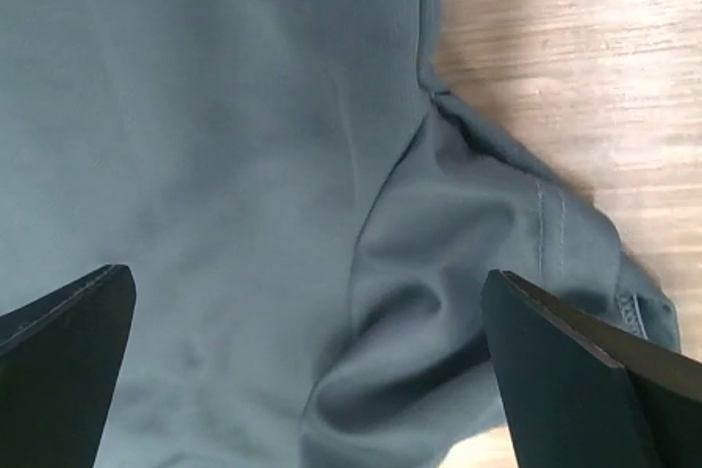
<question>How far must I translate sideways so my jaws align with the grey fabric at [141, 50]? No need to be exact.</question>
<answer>2 inches left</answer>
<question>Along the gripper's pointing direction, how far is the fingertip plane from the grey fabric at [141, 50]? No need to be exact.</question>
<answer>3 inches</answer>
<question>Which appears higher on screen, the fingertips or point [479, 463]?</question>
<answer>the fingertips</answer>
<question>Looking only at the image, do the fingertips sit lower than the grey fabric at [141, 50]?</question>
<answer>yes</answer>
